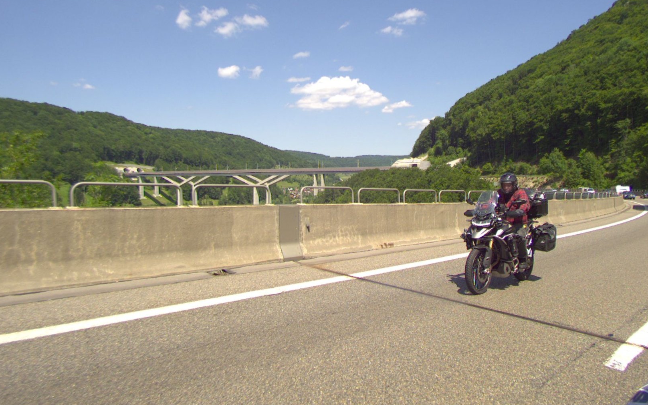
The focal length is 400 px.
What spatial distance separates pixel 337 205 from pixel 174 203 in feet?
12.6

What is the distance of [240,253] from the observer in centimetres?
794

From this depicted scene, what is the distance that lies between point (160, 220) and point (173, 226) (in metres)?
0.25

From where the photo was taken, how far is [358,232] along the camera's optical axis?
10.1 meters

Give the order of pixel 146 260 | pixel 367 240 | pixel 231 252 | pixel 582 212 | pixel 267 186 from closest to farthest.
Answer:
1. pixel 146 260
2. pixel 231 252
3. pixel 267 186
4. pixel 367 240
5. pixel 582 212

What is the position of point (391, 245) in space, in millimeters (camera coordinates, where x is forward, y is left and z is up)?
(10632, -1815, -1097)

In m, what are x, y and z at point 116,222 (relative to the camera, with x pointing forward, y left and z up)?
(6.63, 3.40, -0.32)

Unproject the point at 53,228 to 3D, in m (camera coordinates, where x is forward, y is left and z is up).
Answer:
(6.12, 4.10, -0.38)

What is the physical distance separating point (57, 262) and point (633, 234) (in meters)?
17.1

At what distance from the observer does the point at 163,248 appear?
7070 millimetres

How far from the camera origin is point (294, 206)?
8.88m

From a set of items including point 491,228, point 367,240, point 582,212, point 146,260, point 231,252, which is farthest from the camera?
point 582,212

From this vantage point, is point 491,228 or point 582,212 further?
point 582,212

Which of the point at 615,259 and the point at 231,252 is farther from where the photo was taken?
the point at 615,259

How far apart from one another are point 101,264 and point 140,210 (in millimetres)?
1011

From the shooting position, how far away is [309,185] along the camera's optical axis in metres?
9.27

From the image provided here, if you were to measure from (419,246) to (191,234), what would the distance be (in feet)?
19.7

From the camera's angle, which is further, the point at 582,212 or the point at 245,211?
the point at 582,212

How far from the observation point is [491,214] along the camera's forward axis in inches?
234

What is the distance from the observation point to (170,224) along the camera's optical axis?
720 centimetres

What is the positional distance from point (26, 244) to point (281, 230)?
4.37 meters

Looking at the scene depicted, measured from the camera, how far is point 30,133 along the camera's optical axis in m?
17.6

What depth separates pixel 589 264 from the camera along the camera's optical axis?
814 centimetres
